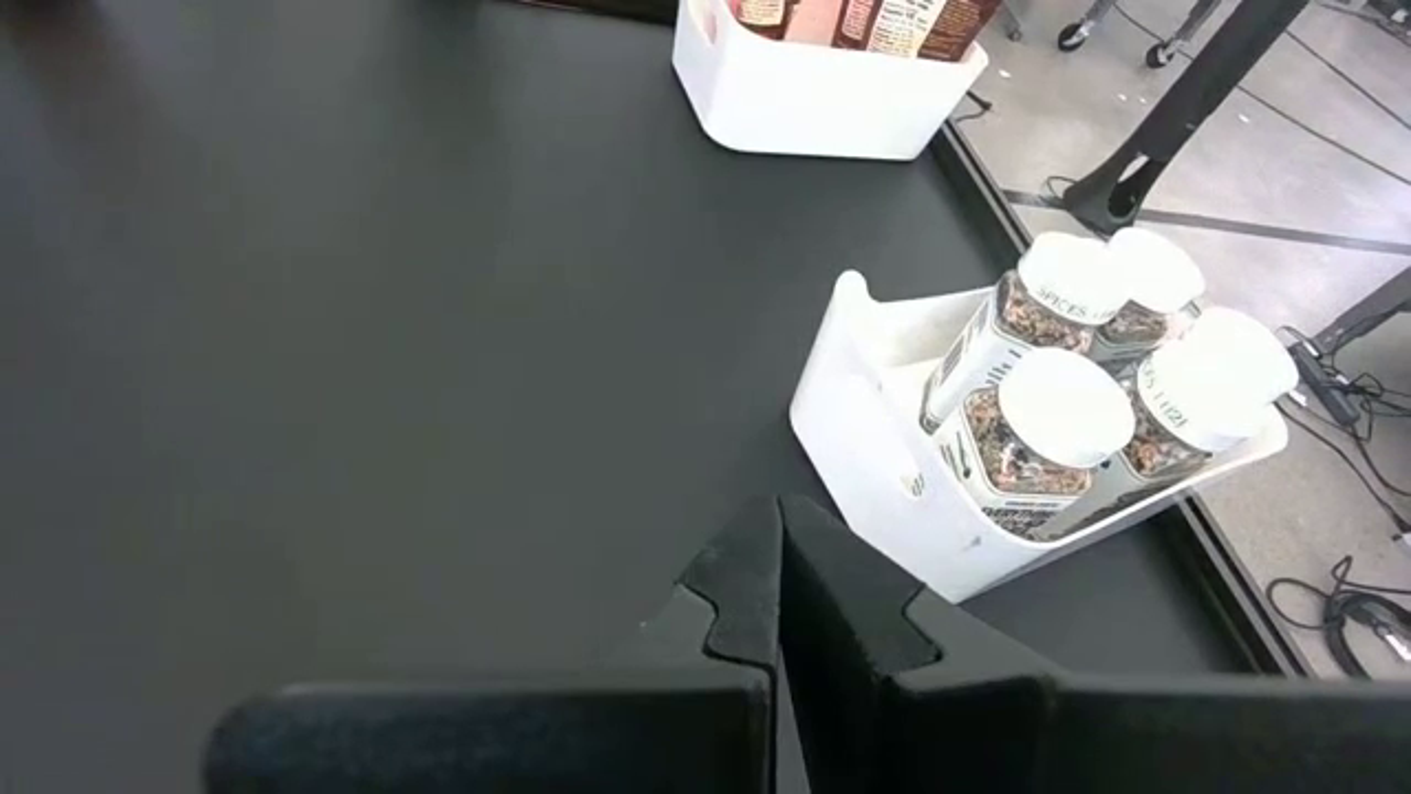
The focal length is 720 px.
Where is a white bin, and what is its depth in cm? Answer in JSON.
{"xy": [785, 98], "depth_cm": 46.0}
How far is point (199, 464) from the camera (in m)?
0.26
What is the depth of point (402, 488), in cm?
28.1
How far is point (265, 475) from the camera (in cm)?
26.9
